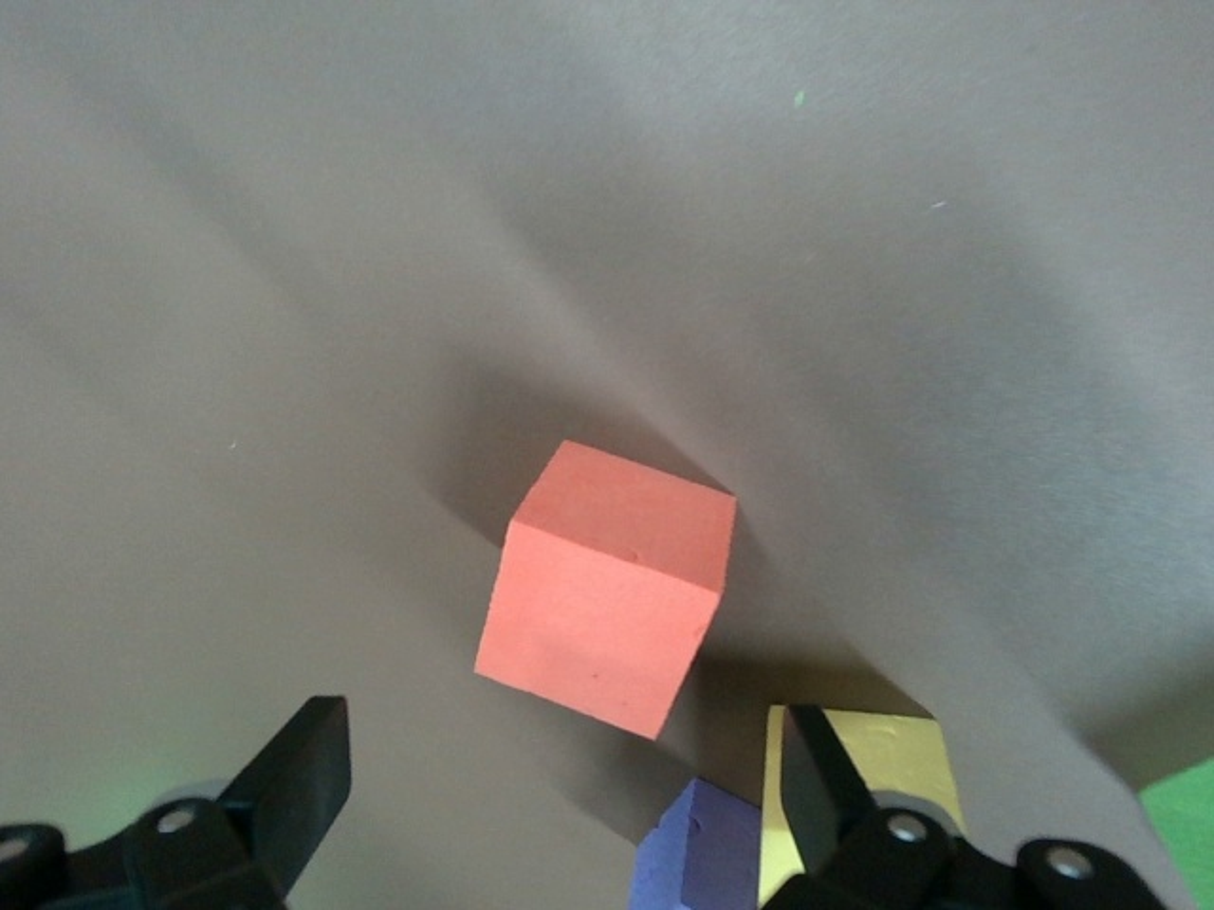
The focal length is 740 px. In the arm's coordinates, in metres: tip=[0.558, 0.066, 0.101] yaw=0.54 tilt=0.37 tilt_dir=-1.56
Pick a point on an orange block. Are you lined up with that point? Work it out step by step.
Orange block: pixel (609, 586)
Going straight down, the gripper lands at: (610, 610)
Error right in the image ≈ 0.000 m
Error up in the image ≈ 0.008 m
Image right, in the arm's axes = (cos(yaw), sin(yaw)) = (cos(0.54), sin(0.54)) = (0.858, 0.514)
Image up, in the arm's axes = (-sin(yaw), cos(yaw)) = (-0.514, 0.858)
Move = error right × image right + error up × image up = 0.000 × (0.858, 0.514) + 0.008 × (-0.514, 0.858) = (-0.004, 0.007) m
New position = tip + move = (0.558, 0.066) + (-0.004, 0.007) = (0.554, 0.073) m
Length of the move = √((-0.004)² + 0.007²) = 0.008 m
Lined up (within 0.02 m)? 0.008 < 0.02, so yes
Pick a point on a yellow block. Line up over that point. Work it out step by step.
Yellow block: pixel (900, 753)
Going straight down, the gripper lands at: (610, 610)
Error right in the image ≈ 0.095 m
Error up in the image ≈ -0.079 m
Image right, in the arm's axes = (cos(yaw), sin(yaw)) = (cos(0.54), sin(0.54)) = (0.858, 0.514)
Image up, in the arm's axes = (-sin(yaw), cos(yaw)) = (-0.514, 0.858)
Move = error right × image right + error up × image up = 0.095 × (0.858, 0.514) + (-0.079) × (-0.514, 0.858) = (0.122, -0.019) m
New position = tip + move = (0.558, 0.066) + (0.122, -0.019) = (0.680, 0.047) m
Length of the move = √(0.122² + (-0.019)²) = 0.123 m
Lined up already (within 0.02 m)? 0.123 ≥ 0.02, so no
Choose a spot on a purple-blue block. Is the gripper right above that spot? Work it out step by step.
Purple-blue block: pixel (697, 861)
Going straight down, the gripper lands at: (610, 610)
Error right in the image ≈ 0.026 m
Error up in the image ≈ -0.126 m
Image right, in the arm's axes = (cos(yaw), sin(yaw)) = (cos(0.54), sin(0.54)) = (0.858, 0.514)
Image up, in the arm's axes = (-sin(yaw), cos(yaw)) = (-0.514, 0.858)
Move = error right × image right + error up × image up = 0.026 × (0.858, 0.514) + (-0.126) × (-0.514, 0.858) = (0.087, -0.095) m
New position = tip + move = (0.558, 0.066) + (0.087, -0.095) = (0.645, -0.029) m
Length of the move = √(0.087² + (-0.095)²) = 0.129 m
Lined up (within 0.02 m)? 0.129 ≥ 0.02, so no
